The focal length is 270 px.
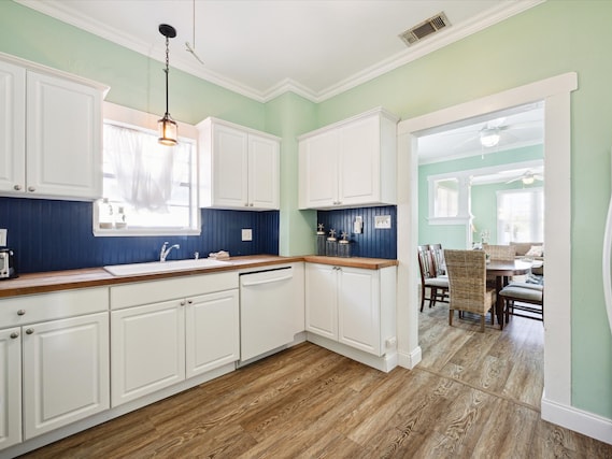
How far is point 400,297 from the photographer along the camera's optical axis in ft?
8.49

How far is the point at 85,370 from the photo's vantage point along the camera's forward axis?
1684mm

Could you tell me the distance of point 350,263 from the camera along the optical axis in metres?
2.53

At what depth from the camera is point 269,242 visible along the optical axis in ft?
11.1

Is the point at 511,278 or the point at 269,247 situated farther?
the point at 511,278

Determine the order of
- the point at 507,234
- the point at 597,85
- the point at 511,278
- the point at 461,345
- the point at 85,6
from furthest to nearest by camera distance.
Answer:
the point at 507,234 → the point at 511,278 → the point at 461,345 → the point at 85,6 → the point at 597,85

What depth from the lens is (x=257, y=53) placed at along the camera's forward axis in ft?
8.60

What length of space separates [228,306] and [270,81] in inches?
97.2

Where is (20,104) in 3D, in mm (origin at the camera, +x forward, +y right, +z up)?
(1726, -1763, 774)

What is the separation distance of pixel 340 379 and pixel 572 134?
2.43 metres

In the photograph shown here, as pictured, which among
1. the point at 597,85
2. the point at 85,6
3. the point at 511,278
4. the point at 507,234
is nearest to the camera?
the point at 597,85

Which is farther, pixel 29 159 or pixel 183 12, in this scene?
pixel 183 12

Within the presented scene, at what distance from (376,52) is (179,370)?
10.6 ft

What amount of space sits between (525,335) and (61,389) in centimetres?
427

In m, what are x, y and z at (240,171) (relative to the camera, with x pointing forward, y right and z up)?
(2.85, -0.67, 0.60)

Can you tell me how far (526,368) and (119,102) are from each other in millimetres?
4263

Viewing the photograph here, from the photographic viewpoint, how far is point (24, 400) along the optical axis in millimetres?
1507

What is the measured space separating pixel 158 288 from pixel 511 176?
815 cm

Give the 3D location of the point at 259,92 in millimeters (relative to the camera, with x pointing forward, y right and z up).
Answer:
(3319, -554, 1650)

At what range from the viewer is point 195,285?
2140 millimetres

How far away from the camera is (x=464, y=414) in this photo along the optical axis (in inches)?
73.5

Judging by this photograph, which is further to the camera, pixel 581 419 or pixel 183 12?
pixel 183 12

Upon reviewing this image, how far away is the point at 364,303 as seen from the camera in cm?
247
